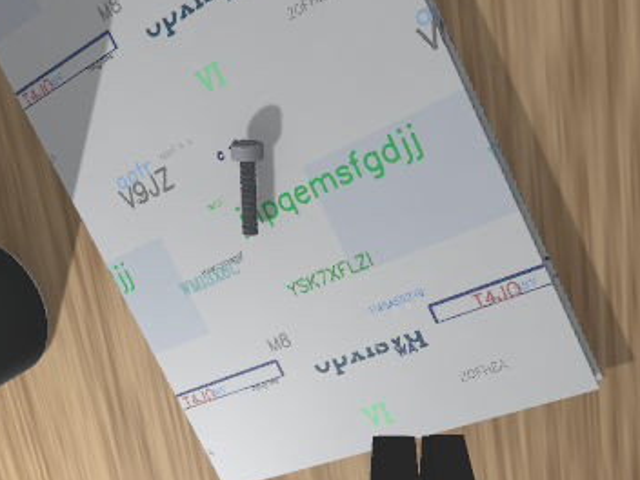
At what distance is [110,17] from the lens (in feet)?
1.073

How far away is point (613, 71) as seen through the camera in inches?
10.51

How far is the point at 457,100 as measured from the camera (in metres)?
0.281

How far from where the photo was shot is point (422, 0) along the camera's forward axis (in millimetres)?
276

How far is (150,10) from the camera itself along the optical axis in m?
0.319

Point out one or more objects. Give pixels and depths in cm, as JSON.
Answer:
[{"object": "book", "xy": [304, 50], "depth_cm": 29.8}, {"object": "bolt", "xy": [248, 180], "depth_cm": 31.3}]

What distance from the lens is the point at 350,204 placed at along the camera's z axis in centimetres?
30.7
